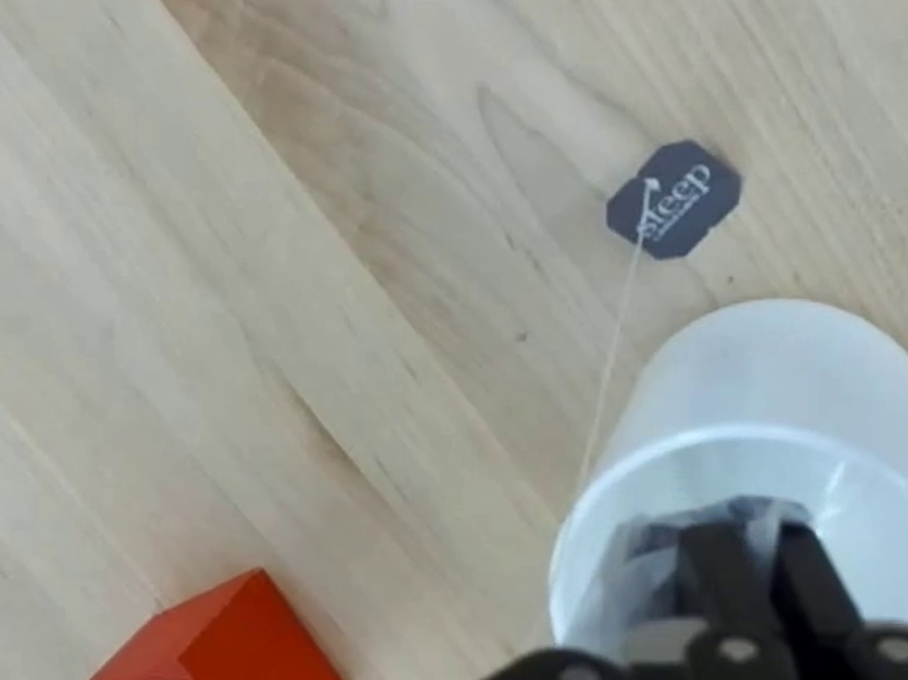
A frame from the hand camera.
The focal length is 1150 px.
Query: If a robot used the mug at pixel x=786, y=410's position as its estimate of where the teabag at pixel x=627, y=566 is, which way would that estimate be off in the image, right or left?
Result: right
Query: For a vector drawn from the mug at pixel x=786, y=410 to the teabag at pixel x=627, y=566 in image coordinates, does its horizontal component point right or left?
Result: left
Query: In top-left-origin pixel coordinates, would checking whether the y of the teabag at pixel x=627, y=566 is below the y of the small dark tag at pixel x=661, y=219 numerically return true?
Result: no
Query: If a gradient fades the image to black at its bottom edge, which of the mug at pixel x=786, y=410 or the teabag at pixel x=627, y=566 would be dimmed more?
Result: the teabag
